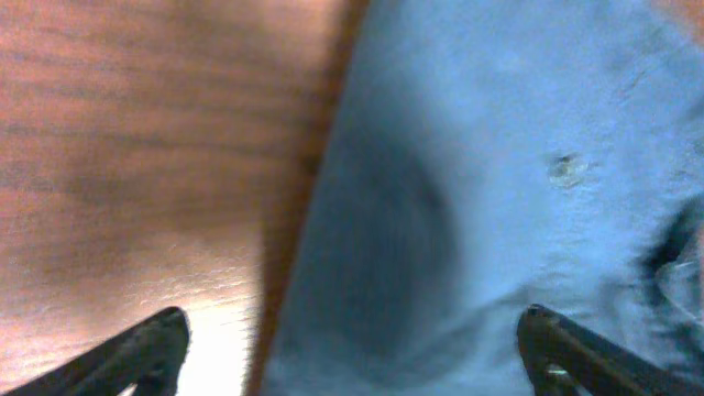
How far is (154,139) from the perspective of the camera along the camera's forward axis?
130mm

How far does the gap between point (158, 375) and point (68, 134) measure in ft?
0.291

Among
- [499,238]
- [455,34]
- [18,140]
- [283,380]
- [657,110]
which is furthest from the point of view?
[657,110]

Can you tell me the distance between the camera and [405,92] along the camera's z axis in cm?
15.9

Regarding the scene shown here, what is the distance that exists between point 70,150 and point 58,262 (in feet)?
0.123

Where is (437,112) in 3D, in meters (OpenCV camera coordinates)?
(0.038, -0.040, 0.165)

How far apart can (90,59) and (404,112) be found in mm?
120

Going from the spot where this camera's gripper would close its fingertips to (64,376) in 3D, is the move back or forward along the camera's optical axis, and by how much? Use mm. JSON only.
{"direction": "back", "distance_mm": 36}

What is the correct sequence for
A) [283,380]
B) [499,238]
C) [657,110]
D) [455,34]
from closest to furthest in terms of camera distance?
[283,380] < [455,34] < [499,238] < [657,110]

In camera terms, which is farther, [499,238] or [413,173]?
[499,238]

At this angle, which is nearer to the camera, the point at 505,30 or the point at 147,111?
the point at 147,111

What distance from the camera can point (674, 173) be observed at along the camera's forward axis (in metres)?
0.238

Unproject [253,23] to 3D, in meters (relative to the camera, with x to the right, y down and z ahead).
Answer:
(-0.041, -0.072, 0.146)

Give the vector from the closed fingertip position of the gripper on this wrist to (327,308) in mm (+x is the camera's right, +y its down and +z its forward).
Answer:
(-10, 12, 55)

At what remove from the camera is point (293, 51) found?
152mm

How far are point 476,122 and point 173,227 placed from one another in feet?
0.471

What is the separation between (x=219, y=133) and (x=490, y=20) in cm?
13.7

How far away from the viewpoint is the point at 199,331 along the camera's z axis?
13.3 cm

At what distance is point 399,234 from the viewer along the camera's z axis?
0.529 ft

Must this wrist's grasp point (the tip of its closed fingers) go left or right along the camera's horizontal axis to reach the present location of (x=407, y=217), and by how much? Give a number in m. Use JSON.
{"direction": "right", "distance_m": 0.025}

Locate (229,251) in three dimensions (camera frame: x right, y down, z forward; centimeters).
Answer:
(-4.9, 2.0, 13.9)

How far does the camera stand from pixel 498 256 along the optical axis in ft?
0.617

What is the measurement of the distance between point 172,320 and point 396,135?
112 millimetres

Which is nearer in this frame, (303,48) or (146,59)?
(146,59)

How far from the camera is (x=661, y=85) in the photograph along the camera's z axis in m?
0.231

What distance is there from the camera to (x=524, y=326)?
92 millimetres

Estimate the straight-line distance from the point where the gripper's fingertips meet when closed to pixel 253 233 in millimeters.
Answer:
65
